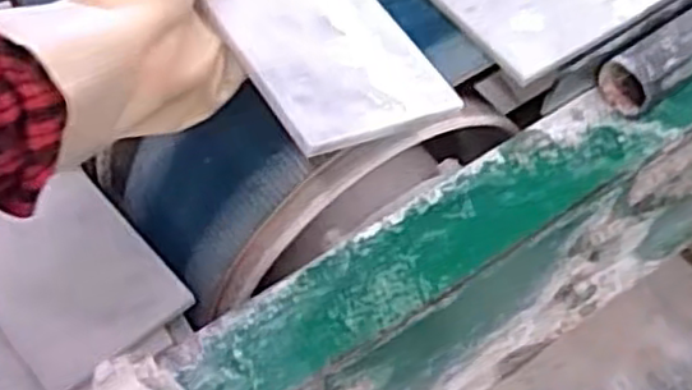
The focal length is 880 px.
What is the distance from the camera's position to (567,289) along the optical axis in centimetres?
65.6

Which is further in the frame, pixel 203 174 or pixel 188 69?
pixel 203 174

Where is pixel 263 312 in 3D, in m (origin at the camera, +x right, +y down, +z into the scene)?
(-0.045, 0.065, 0.482)

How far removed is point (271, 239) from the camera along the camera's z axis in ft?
1.737

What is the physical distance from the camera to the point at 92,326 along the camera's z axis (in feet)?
1.763

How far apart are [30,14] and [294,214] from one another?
0.622 ft

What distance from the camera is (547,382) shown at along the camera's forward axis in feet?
4.002

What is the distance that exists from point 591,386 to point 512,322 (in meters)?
0.640

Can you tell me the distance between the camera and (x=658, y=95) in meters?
0.540

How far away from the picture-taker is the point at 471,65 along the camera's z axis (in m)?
0.560

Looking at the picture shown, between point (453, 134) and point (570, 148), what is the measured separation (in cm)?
7.5

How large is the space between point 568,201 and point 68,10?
300mm

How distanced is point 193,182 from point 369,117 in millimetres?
151

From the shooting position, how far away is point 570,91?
0.564 meters

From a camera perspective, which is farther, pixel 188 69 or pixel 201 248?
pixel 201 248

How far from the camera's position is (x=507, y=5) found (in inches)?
22.61

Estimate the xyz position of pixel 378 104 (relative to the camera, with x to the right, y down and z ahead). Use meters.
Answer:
(0.018, -0.049, 0.475)

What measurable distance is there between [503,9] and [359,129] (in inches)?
6.76

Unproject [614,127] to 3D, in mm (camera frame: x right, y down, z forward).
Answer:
(168, -42, 552)

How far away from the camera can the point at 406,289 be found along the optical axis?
48.7 cm
